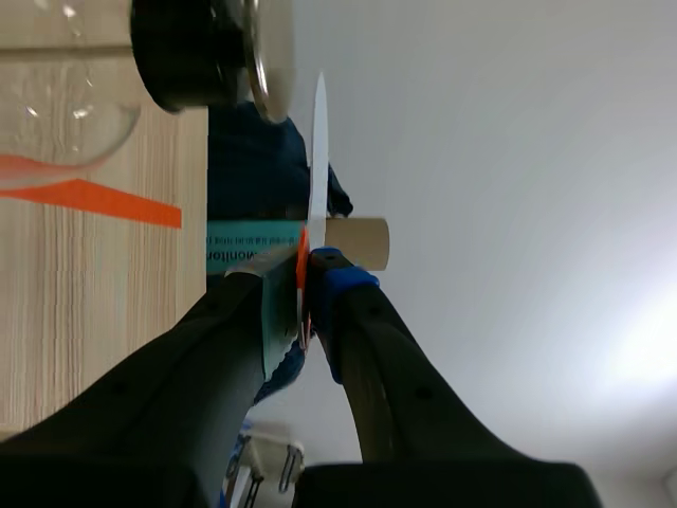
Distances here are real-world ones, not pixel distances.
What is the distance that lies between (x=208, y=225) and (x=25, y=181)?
308 mm

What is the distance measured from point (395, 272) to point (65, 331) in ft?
3.471

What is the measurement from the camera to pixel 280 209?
1.730 feet

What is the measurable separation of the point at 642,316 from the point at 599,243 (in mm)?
389

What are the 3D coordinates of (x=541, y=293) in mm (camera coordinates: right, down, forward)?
(608, 131, 1279)

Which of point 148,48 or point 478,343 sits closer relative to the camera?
point 148,48

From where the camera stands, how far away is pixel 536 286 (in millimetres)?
1258

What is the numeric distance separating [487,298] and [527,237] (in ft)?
0.865

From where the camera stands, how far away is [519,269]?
121.8 centimetres

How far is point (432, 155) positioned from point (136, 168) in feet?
2.597

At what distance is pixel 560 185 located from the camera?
1.034 m

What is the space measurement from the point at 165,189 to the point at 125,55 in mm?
258

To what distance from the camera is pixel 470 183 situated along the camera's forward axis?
3.416 feet

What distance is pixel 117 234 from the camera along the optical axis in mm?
295

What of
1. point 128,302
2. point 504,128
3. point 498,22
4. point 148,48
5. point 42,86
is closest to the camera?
point 148,48

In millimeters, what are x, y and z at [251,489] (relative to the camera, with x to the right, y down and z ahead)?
(-514, 1301, 2240)

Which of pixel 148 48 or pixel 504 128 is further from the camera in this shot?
pixel 504 128

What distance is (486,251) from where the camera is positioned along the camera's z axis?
1178 mm

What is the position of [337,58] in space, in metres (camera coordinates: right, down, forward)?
(-0.015, -0.409, 0.873)

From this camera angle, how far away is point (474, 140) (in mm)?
972

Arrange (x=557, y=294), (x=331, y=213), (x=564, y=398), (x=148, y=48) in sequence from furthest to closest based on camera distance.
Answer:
(x=564, y=398)
(x=557, y=294)
(x=331, y=213)
(x=148, y=48)

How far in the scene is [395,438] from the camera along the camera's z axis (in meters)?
0.061

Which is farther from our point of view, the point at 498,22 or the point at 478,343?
the point at 478,343
